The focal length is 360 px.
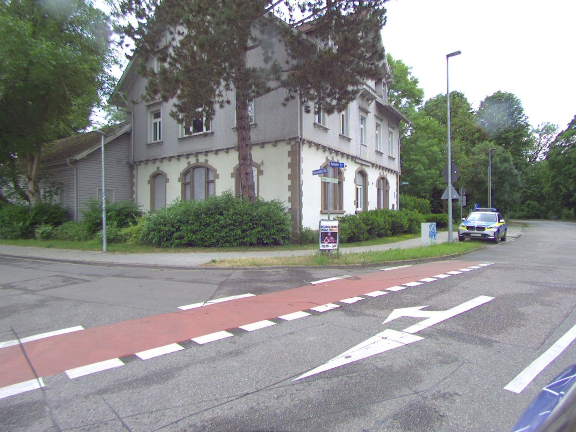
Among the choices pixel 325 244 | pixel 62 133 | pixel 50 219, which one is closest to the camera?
pixel 325 244

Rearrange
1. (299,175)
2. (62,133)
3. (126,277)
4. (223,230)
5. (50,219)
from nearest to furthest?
(126,277) → (223,230) → (299,175) → (50,219) → (62,133)

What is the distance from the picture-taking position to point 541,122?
6431 centimetres

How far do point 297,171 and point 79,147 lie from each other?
15178mm

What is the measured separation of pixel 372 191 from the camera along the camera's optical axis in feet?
81.7

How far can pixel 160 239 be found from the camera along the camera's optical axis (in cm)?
1382

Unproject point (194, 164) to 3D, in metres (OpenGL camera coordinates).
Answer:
(-5.40, 2.83, -20.19)

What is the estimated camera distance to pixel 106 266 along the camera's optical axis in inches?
420

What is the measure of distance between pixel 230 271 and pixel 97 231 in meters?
10.4

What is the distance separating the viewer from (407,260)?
11573mm

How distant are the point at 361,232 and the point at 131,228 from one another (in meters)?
10.4

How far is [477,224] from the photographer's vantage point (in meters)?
19.1

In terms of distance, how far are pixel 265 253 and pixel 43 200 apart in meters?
16.4

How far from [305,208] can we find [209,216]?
5161 millimetres

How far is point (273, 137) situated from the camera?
1701cm

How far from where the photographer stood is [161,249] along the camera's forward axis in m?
13.1

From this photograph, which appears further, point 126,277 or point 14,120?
point 14,120

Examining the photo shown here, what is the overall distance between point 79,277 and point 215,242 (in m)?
5.64

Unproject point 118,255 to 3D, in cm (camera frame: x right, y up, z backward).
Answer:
(-599, -134, -1229)

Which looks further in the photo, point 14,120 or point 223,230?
point 14,120

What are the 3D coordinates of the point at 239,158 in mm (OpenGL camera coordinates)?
(-2028, 2280, -14760)

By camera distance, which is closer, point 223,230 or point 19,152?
point 223,230

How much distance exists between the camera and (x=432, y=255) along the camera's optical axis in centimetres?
1243
